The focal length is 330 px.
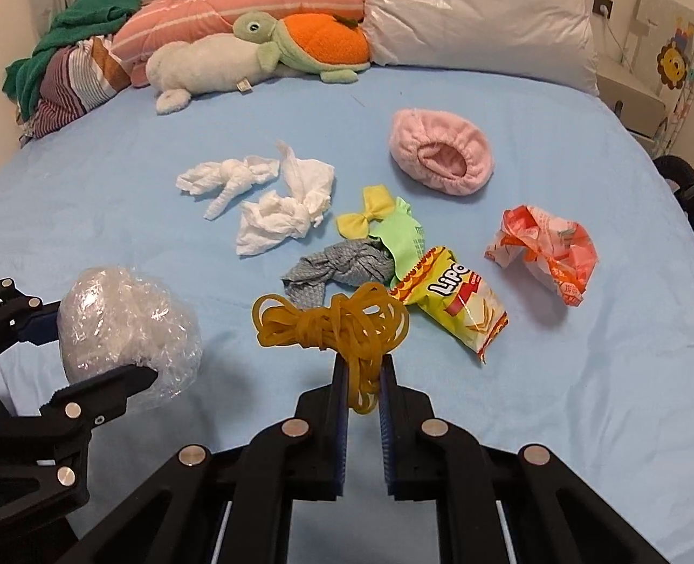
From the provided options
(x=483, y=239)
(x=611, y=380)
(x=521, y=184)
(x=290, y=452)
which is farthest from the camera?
(x=521, y=184)

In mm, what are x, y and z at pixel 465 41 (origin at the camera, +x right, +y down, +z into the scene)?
(196, -411, 432)

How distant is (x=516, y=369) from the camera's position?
21.2 cm

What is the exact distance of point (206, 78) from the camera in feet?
1.493

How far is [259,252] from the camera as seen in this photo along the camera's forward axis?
28.1 cm

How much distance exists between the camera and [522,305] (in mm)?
239

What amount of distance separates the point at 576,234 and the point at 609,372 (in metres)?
0.117

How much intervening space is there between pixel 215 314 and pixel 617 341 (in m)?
0.339

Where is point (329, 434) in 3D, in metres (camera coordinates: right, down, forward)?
(-0.005, 0.039, 0.078)

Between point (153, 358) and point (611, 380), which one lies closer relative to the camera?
point (153, 358)

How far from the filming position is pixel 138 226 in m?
0.318

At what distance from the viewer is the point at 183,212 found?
12.65 inches

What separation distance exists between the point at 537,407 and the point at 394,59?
0.559 meters

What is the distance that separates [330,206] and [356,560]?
0.290 m

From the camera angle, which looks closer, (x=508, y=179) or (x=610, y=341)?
(x=610, y=341)

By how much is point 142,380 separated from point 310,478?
9.8cm

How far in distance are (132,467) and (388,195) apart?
1.066 ft

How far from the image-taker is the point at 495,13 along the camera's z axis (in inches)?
15.08

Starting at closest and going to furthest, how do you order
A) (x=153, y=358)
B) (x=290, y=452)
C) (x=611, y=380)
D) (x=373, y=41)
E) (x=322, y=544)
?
1. (x=290, y=452)
2. (x=153, y=358)
3. (x=322, y=544)
4. (x=611, y=380)
5. (x=373, y=41)

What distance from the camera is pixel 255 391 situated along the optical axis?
0.714 feet

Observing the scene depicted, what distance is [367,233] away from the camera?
29.2 cm

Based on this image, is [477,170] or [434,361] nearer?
[434,361]

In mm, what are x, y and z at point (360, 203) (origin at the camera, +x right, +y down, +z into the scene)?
(13, -75, 311)
